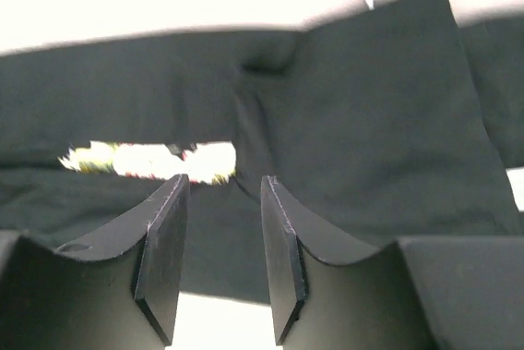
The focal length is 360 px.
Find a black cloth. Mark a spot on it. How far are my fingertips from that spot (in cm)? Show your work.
Where the fingertips would meet: pixel (223, 183), depth ≈ 14.9 cm
Black cloth: pixel (356, 108), depth ≈ 31.0 cm
Ahead = object depth - fingertip depth = 31.0 - 14.9 = 16.1 cm
Right of the fingertips ≈ 11.1 cm
Down from the fingertips ≈ -4.5 cm
Straight-line distance = sqrt(ahead^2 + right^2 + down^2) = sqrt(16.1^2 + 11.1^2 + (-4.5)^2) = 20.1 cm
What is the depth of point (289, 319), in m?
0.080
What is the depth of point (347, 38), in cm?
31.1
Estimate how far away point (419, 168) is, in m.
0.297
